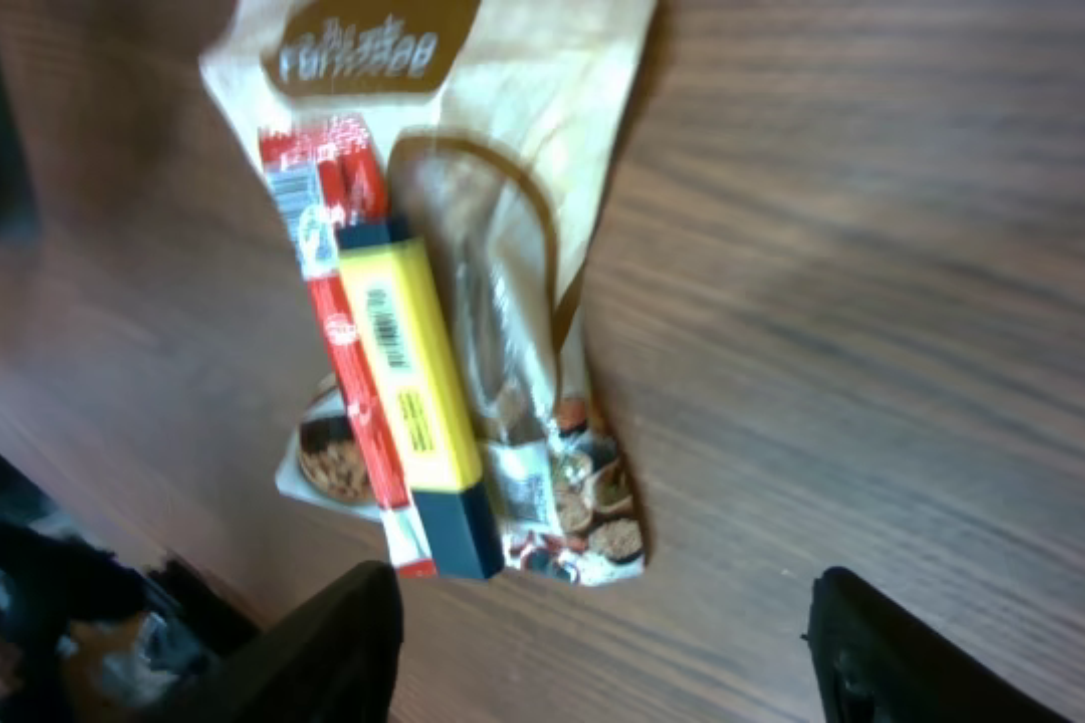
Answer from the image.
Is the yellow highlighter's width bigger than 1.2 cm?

Yes.

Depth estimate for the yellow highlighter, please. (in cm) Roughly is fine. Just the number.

18

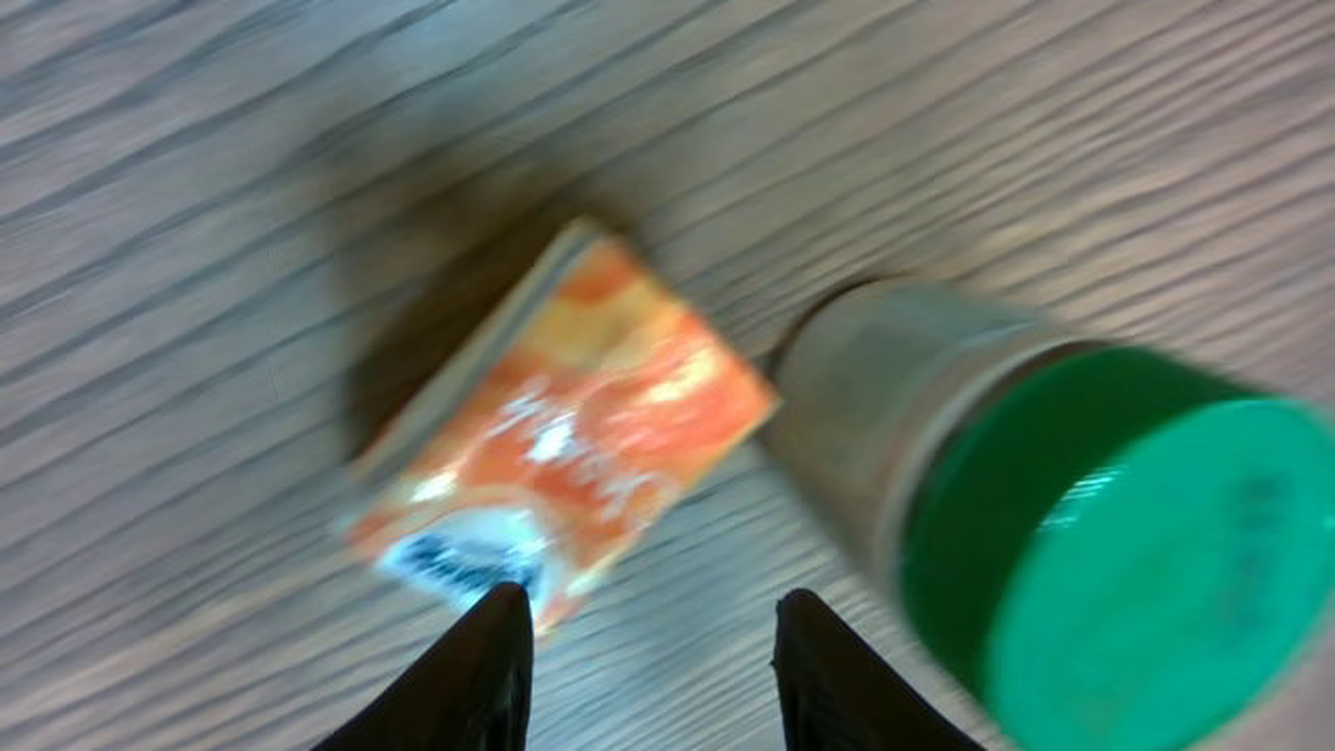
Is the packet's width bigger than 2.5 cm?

Yes.

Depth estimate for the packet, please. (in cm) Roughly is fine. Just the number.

12

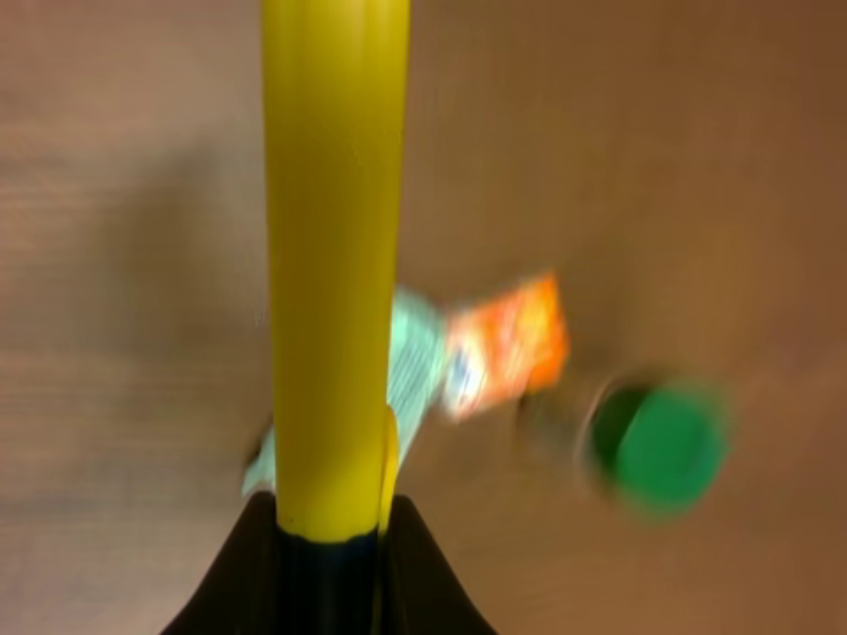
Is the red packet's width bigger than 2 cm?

Yes.

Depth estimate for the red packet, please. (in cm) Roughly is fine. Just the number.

31

